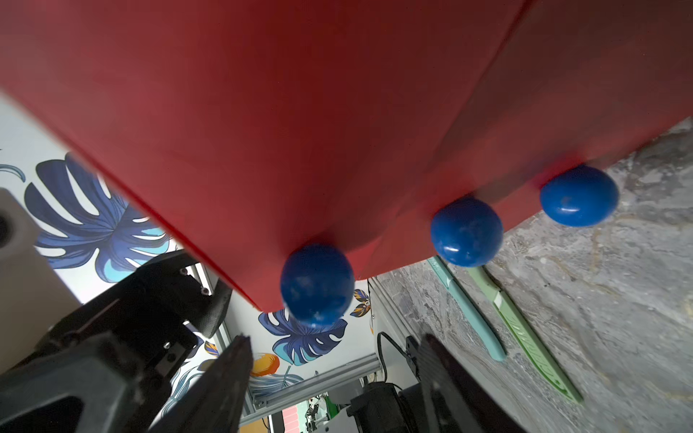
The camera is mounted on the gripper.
Query: For the next grasp on the round blue knob at column 465, row 224, shift left or shift right?
Result: Right, as far as I can tell.
Query: Are my finger tips less than 0.6 m off from the teal knife at column 475, row 319? Yes or no?
Result: yes
Query: According to the camera on the gripper, do we move up or down to point at the round blue knob at column 465, row 224?
Result: Should be up.
Query: Give the along-axis distance from the fingertip plane to the round blue knob at column 465, row 224.
Result: 0.029 m or so.
